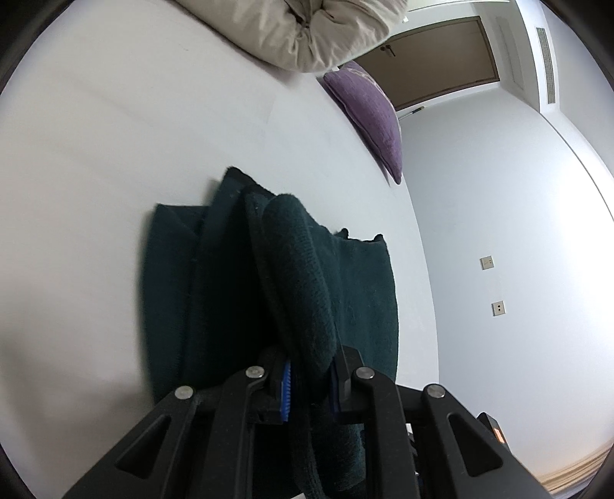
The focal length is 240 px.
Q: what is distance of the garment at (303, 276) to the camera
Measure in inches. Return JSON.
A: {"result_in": 3.6}
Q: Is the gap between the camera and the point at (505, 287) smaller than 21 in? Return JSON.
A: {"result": false}
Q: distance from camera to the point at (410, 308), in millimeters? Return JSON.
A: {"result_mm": 533}
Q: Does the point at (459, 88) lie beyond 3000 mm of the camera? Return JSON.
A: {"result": false}
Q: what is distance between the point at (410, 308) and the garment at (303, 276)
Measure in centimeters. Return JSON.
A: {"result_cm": 52.3}
